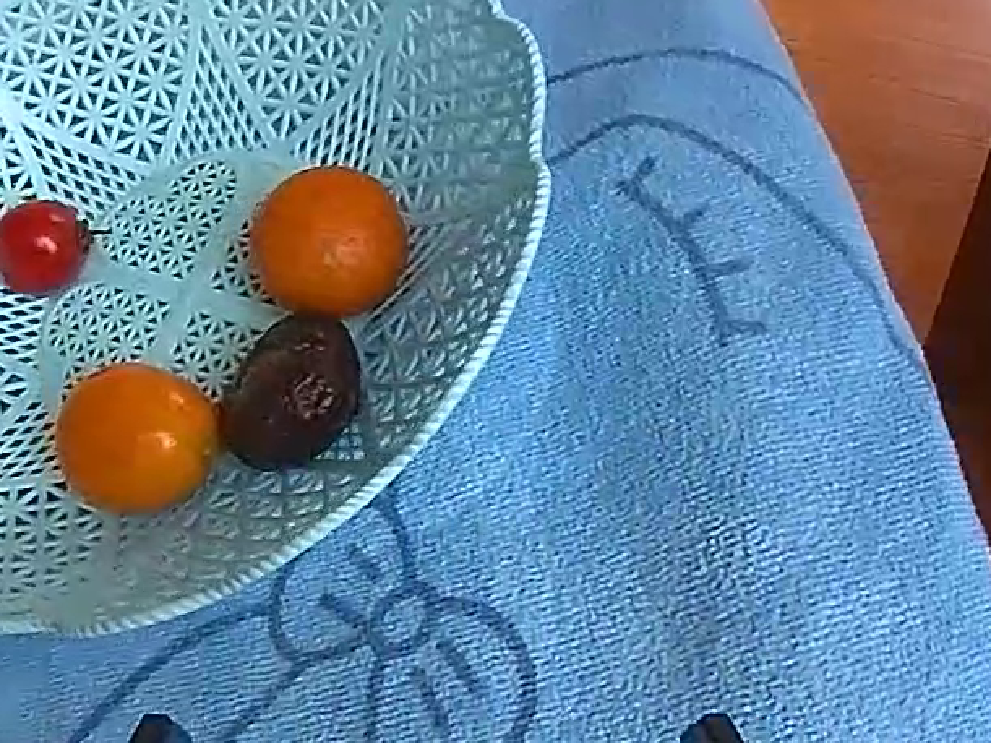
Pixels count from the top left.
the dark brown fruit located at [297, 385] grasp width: 4cm
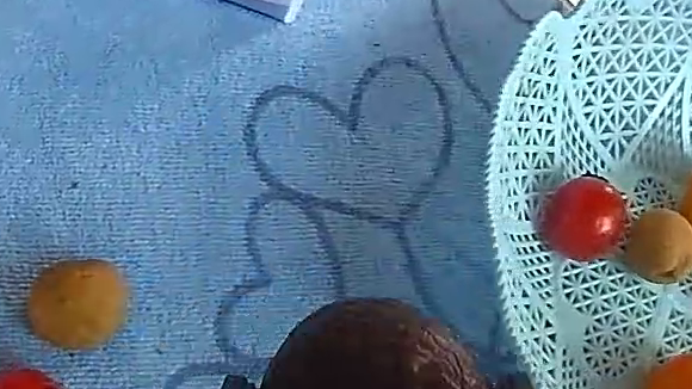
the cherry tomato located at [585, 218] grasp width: 3cm
